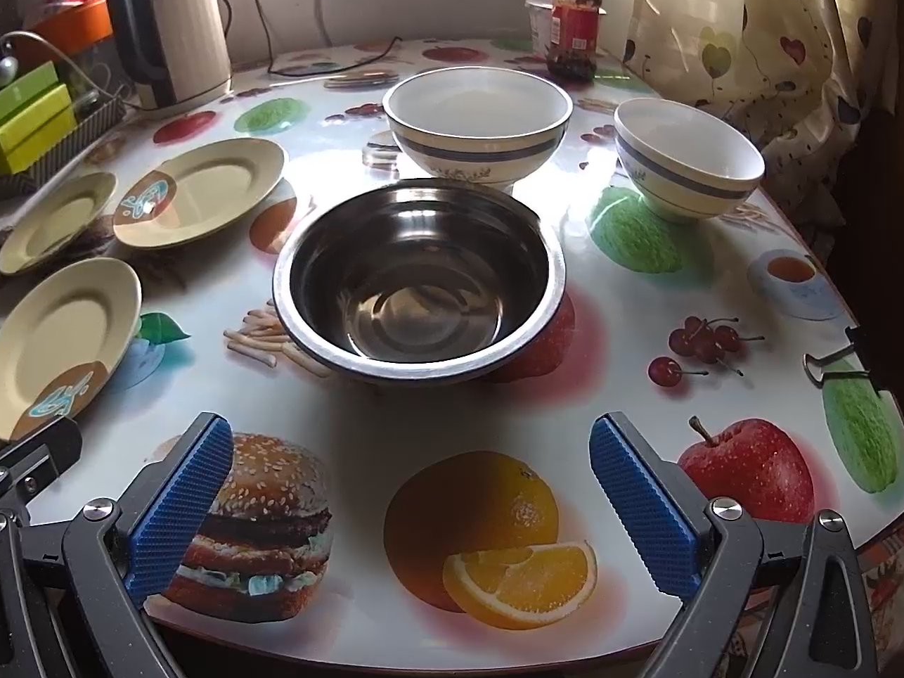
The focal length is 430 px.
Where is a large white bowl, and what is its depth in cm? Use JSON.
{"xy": [479, 123], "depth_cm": 27.6}
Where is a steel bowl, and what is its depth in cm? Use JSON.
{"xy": [420, 278], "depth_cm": 23.0}
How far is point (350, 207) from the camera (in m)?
0.227
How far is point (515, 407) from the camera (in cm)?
17.8
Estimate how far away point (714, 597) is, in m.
0.041
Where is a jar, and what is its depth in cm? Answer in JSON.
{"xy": [574, 24], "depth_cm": 41.7}
